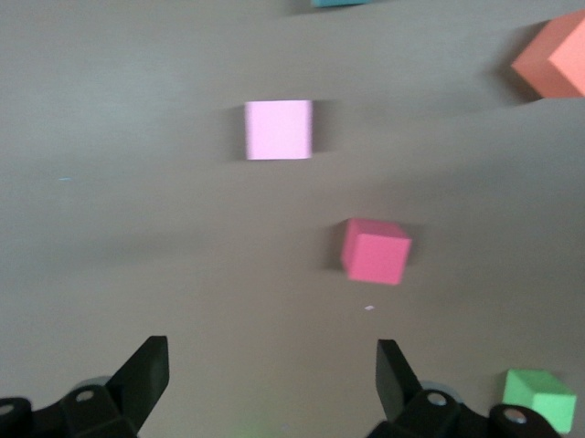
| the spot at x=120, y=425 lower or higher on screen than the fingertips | lower |
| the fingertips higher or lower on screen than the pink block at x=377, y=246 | lower |
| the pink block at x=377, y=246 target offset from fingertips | right 4.1 inches; up 0.5 inches; forward 9.9 inches |
